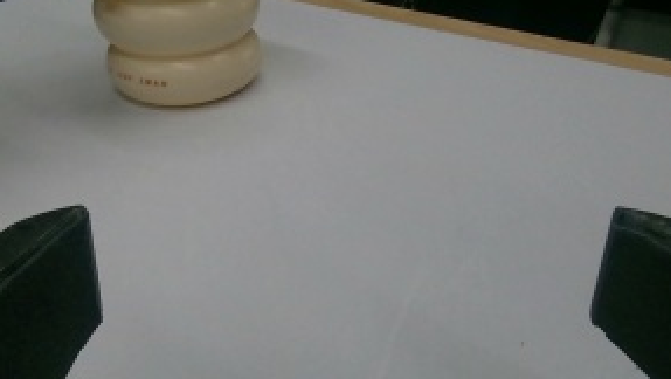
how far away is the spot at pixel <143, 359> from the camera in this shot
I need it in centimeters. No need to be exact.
Approximately 17 cm.
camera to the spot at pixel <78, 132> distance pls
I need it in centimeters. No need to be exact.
Approximately 29 cm.
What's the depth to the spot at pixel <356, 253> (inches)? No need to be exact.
Looks like 8 in.
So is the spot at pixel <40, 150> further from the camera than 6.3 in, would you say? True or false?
True.
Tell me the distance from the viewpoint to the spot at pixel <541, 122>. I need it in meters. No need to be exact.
It's 0.31 m away.
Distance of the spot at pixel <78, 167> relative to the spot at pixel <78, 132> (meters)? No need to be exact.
About 0.04 m.
